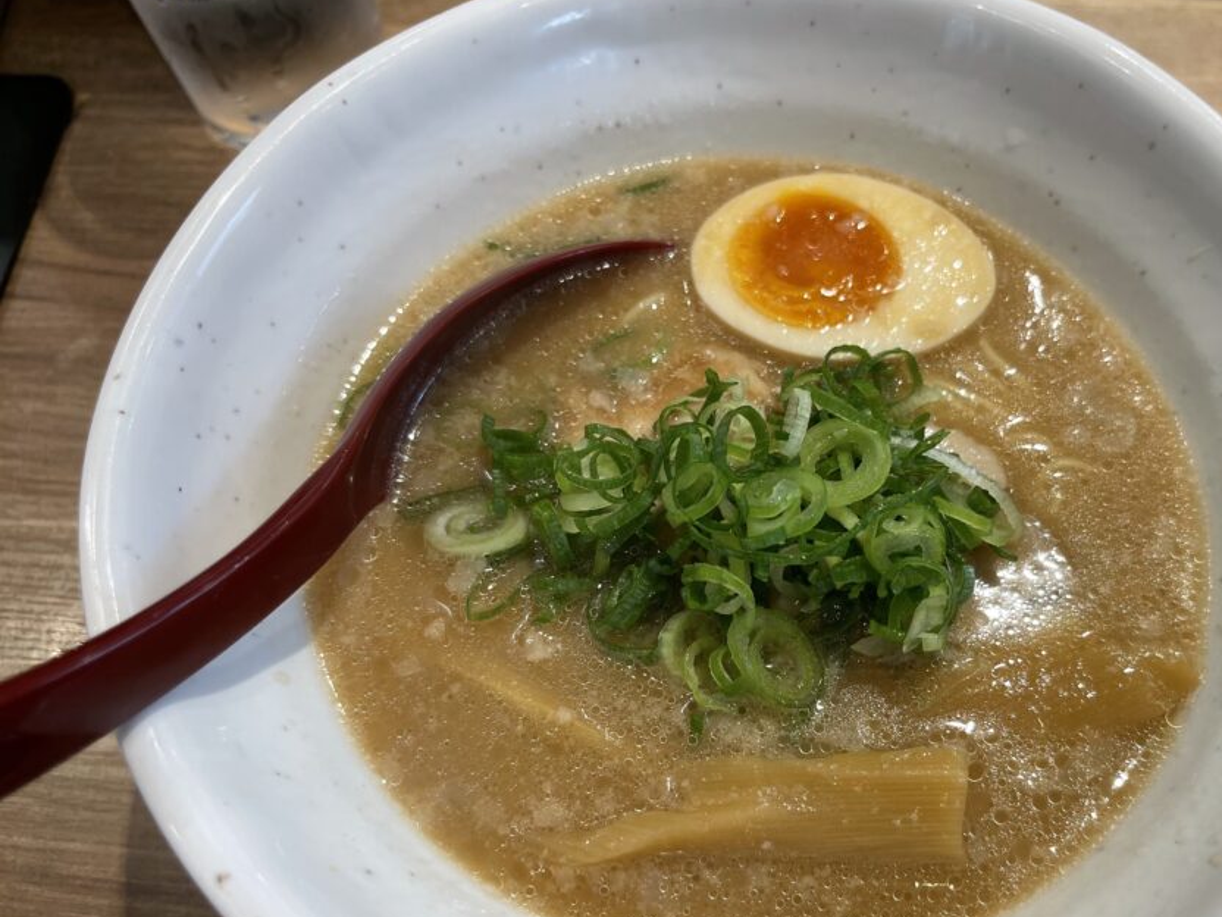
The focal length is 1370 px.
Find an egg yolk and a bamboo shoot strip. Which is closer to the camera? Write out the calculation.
Egg yolk: at (812, 260), depth ≈ 25.5 cm
Bamboo shoot strip: at (799, 810), depth ≈ 20.6 cm
Compare the depths: 20.6 < 25.5
Closer: bamboo shoot strip
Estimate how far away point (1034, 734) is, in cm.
21.7
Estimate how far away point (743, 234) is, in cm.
25.7
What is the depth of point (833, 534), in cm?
21.0
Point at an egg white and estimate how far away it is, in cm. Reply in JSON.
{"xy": [898, 315], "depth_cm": 25.1}
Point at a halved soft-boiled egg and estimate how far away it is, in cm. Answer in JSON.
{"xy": [840, 268], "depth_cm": 25.4}
